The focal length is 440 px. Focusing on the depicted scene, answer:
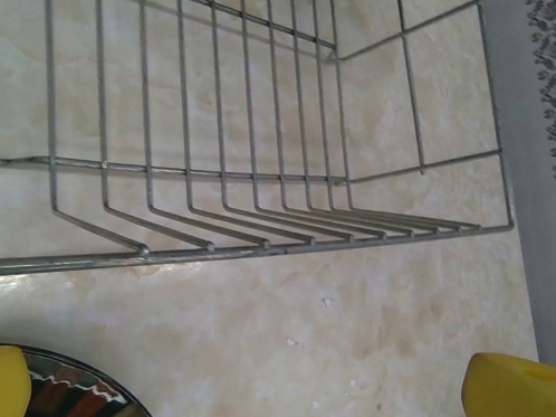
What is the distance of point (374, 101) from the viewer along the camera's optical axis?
0.45 metres

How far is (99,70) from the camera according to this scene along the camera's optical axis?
0.25m

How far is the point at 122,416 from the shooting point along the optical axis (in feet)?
0.69

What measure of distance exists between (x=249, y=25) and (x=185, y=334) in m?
0.23

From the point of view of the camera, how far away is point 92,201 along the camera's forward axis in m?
0.24

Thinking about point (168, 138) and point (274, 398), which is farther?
point (274, 398)

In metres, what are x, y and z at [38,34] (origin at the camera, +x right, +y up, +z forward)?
(-0.130, 0.095, 0.227)

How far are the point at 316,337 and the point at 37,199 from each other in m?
0.23

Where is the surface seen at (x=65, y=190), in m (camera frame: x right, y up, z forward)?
(-0.114, 0.010, 0.227)

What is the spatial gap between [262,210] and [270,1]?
6.85 inches

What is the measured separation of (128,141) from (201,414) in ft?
0.57

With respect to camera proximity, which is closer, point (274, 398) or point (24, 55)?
point (24, 55)

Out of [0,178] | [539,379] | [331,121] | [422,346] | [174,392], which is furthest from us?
[422,346]

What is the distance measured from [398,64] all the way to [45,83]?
1.229 feet

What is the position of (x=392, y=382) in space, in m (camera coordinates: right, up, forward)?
(0.104, -0.159, 0.408)

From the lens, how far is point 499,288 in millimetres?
595

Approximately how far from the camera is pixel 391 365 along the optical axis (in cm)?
41.0

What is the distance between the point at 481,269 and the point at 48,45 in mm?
532

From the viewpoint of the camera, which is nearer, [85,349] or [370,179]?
[85,349]

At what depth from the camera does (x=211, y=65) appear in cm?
30.8

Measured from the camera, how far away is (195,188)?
285 millimetres

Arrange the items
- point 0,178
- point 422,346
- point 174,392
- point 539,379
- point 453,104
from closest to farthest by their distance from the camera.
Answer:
point 539,379 < point 0,178 < point 174,392 < point 422,346 < point 453,104

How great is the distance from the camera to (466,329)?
519mm
